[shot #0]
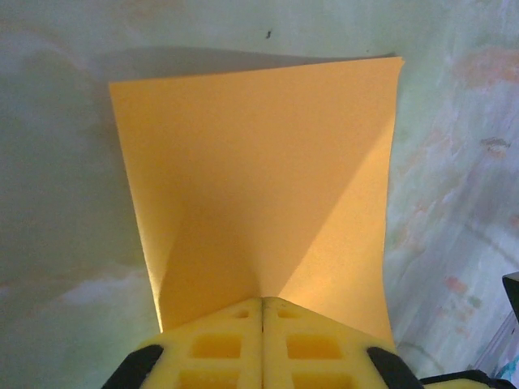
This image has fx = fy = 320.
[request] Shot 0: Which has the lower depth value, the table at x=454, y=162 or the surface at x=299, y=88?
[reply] The surface at x=299, y=88.
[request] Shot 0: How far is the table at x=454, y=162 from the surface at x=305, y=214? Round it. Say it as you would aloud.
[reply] Five inches.
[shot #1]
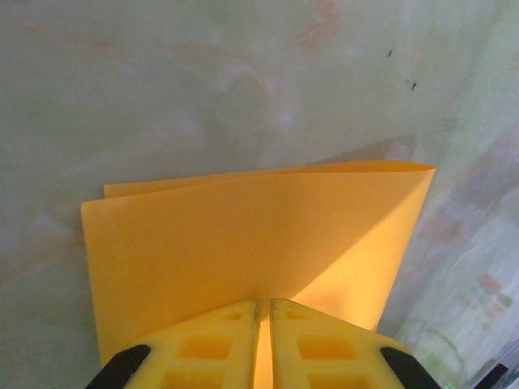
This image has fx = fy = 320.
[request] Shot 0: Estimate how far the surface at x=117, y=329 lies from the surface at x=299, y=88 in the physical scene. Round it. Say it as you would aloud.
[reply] Three inches.
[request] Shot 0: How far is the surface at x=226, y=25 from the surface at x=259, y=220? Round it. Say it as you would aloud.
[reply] Two inches.
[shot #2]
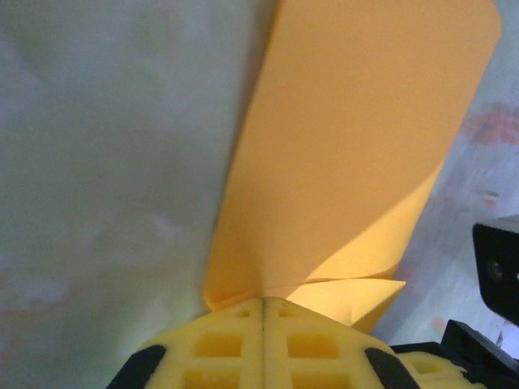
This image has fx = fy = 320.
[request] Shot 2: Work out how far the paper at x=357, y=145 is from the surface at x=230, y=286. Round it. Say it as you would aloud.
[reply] Two inches.
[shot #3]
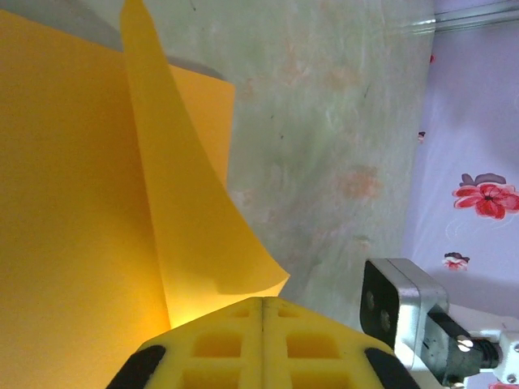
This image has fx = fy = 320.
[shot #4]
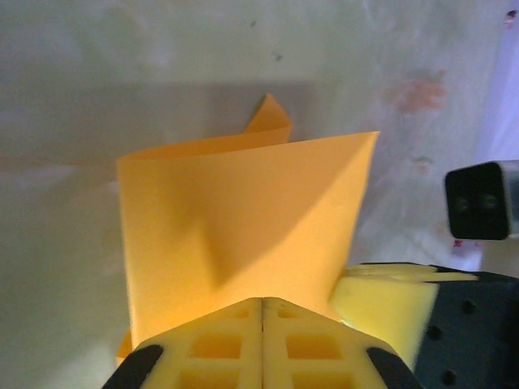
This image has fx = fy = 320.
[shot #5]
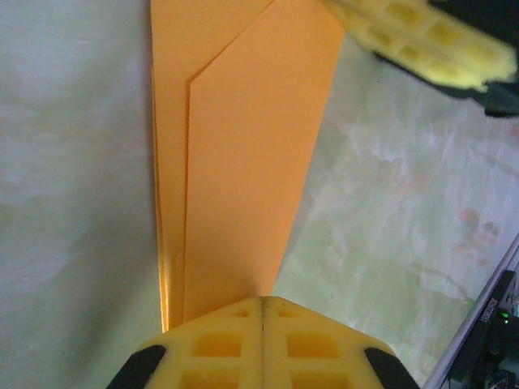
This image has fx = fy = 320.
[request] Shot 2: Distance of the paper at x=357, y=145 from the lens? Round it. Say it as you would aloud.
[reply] Four inches.
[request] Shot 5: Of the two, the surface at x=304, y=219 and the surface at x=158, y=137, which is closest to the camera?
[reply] The surface at x=158, y=137.
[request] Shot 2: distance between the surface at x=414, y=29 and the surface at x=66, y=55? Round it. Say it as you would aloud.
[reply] Four inches.
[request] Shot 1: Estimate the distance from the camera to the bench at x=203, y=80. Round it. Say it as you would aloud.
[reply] Two inches.
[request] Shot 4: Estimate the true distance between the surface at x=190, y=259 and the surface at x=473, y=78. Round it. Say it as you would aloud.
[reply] Seventeen inches.
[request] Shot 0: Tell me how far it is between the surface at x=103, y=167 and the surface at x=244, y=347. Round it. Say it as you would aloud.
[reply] Two inches.
